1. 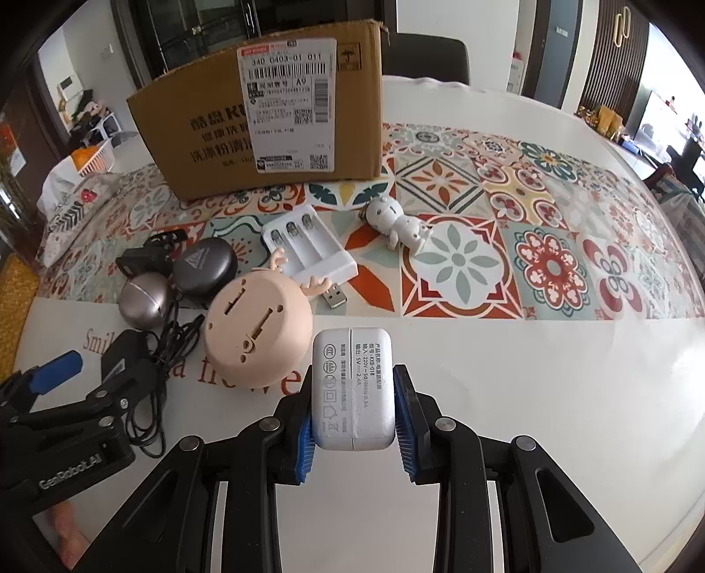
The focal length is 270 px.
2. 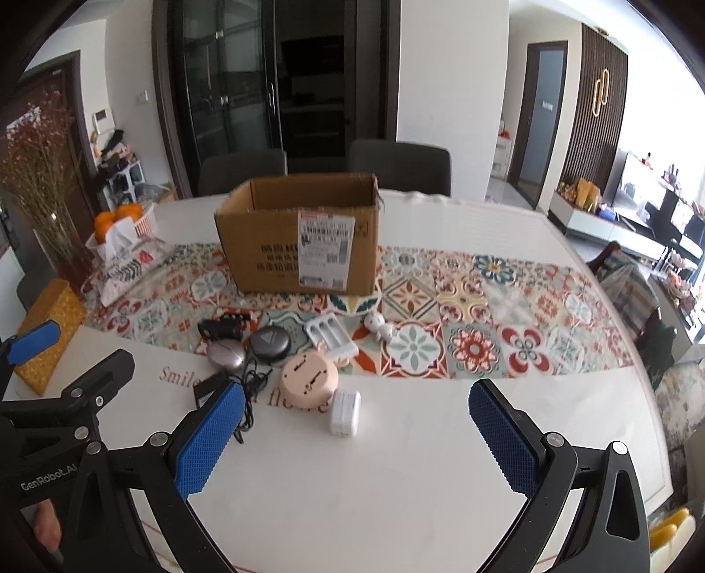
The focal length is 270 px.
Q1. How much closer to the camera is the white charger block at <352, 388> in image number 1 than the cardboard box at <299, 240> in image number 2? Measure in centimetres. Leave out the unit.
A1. 28.2

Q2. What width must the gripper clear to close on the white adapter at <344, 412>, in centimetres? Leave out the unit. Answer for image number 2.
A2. 3.1

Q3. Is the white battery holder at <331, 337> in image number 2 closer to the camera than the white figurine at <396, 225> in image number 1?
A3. no

